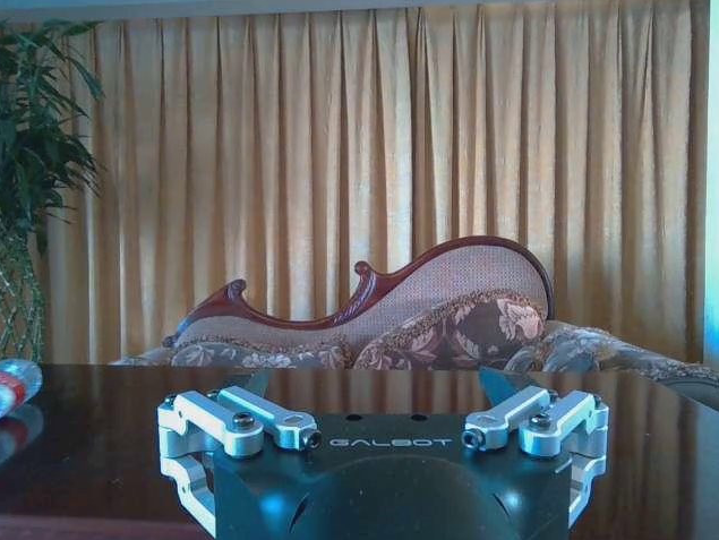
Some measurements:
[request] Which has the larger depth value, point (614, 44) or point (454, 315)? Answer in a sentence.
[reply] For point (614, 44) versus point (454, 315), the deeper object is point (614, 44).
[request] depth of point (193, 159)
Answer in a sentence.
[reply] Point (193, 159) lies at roughly 2.51 m from the camera.
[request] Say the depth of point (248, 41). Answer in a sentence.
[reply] Looking through the camera, point (248, 41) is about 2.47 m away.
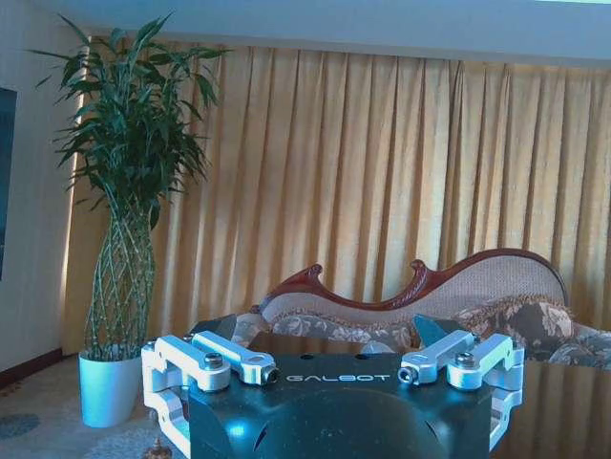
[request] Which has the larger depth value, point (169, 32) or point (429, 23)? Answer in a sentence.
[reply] For point (169, 32) versus point (429, 23), the deeper object is point (169, 32).
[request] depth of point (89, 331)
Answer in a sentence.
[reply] Point (89, 331) lies at roughly 1.93 m from the camera.
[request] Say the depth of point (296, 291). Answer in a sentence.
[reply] Looking through the camera, point (296, 291) is about 2.07 m away.
